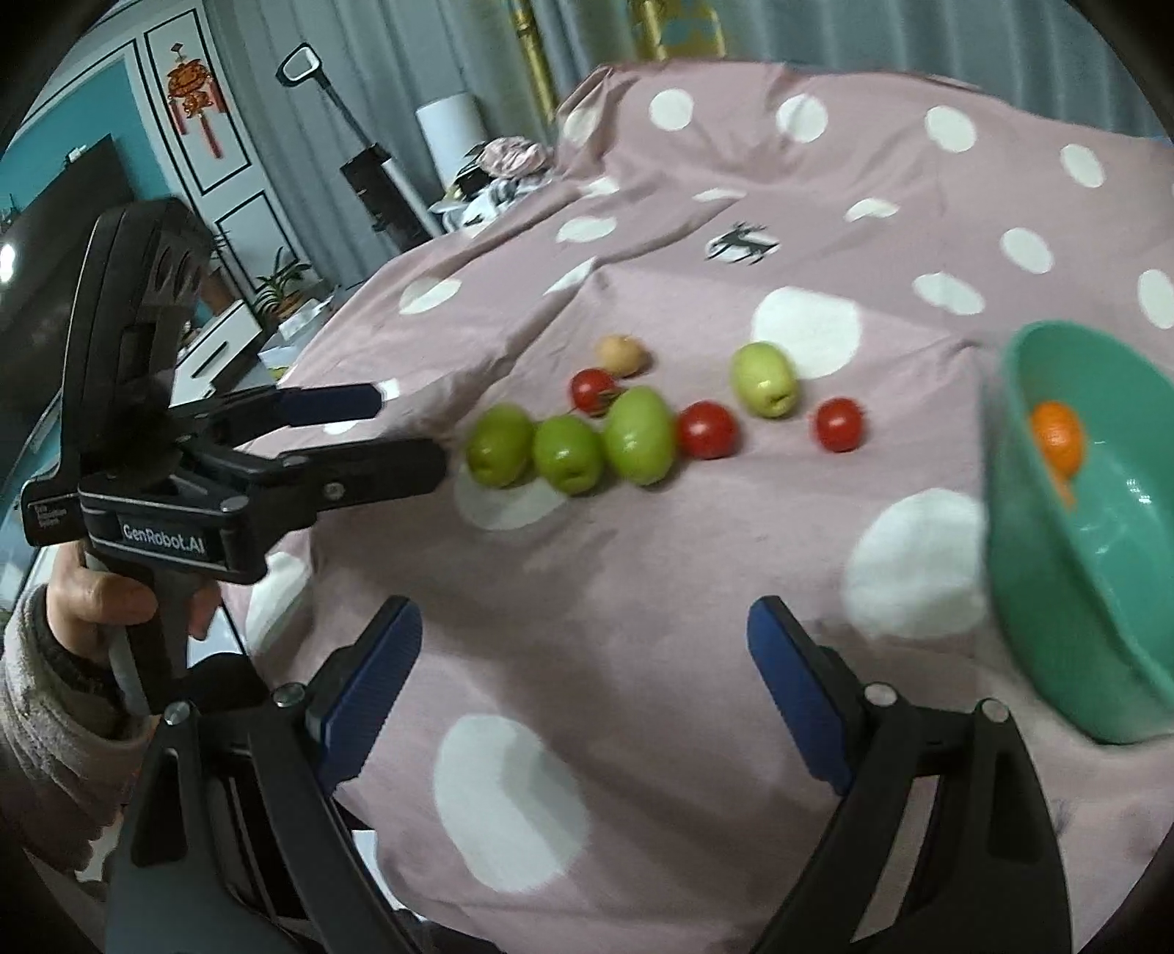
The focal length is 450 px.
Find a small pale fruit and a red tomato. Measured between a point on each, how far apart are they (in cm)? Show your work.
Small pale fruit: at (621, 356), depth ~ 26.2 cm
Red tomato: at (706, 428), depth ~ 20.3 cm
Difference across the image ~ 6.1 cm
Depth difference = 26.2 - 20.3 = 5.9 cm
Total distance = sqrt(difference across the image**2 + depth difference**2) = sqrt(6.1**2 + 5.9**2) = 8.5 cm
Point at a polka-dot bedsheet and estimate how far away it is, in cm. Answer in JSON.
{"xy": [585, 773], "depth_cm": 11.9}
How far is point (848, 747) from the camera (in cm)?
5.8
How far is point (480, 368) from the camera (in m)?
0.266
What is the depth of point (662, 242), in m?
0.375
